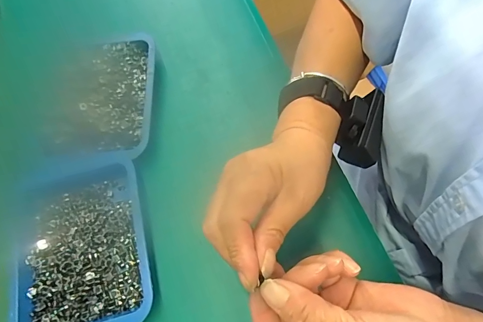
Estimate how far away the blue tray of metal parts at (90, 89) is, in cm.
36.4
